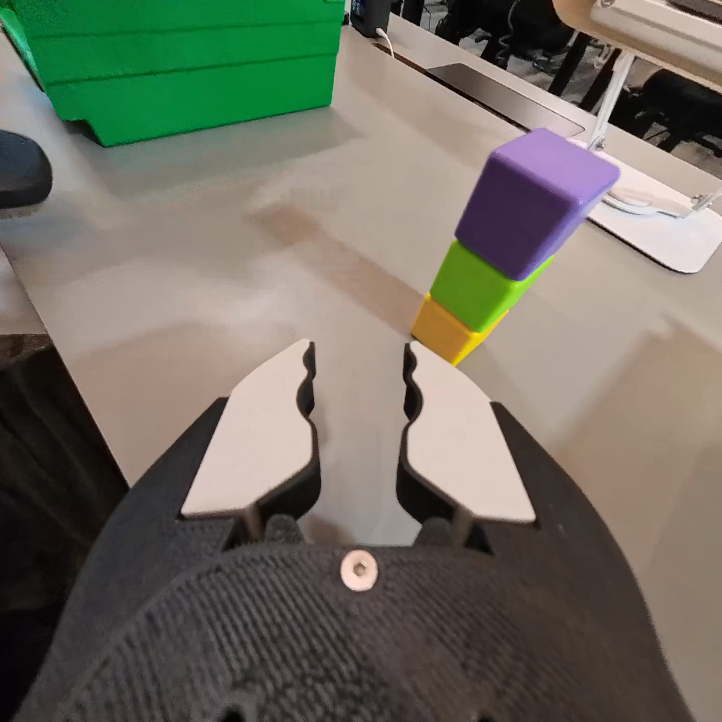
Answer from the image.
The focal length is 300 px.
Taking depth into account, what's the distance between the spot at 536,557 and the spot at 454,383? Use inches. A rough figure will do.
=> Roughly 2 inches.
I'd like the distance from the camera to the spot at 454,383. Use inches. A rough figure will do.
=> Roughly 4 inches.
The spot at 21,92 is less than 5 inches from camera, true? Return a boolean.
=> False
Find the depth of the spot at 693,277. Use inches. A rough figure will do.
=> Roughly 12 inches.
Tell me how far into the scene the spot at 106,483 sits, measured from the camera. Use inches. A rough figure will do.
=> Roughly 9 inches.
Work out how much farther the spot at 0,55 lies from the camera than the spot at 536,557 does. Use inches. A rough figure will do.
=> Roughly 11 inches.
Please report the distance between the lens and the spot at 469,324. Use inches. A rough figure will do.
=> Roughly 7 inches.
